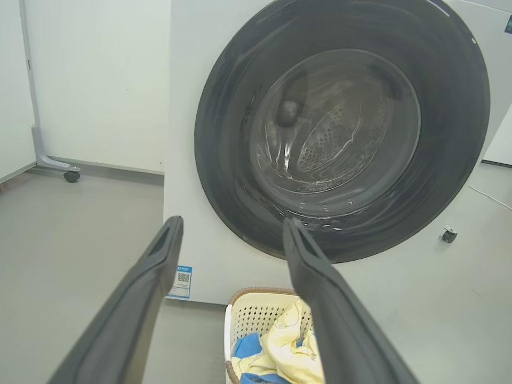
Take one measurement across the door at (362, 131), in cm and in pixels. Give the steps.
Real size ≈ 47.7 cm
Edges: (194, 131), (486, 131)
Apparent size = 486 − 194 = 292 px
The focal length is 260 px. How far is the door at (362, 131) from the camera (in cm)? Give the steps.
Distance from the camera = focal length × real size / apparent size = 260 × 47.7 / 292 = 42.5 cm
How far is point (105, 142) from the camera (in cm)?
117.8
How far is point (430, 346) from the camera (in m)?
0.658
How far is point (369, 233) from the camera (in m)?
0.507
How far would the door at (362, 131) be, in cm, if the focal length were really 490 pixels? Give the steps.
Distance from the camera = focal length × real size / apparent size = 490 × 47.7 / 292 = 80.0 cm
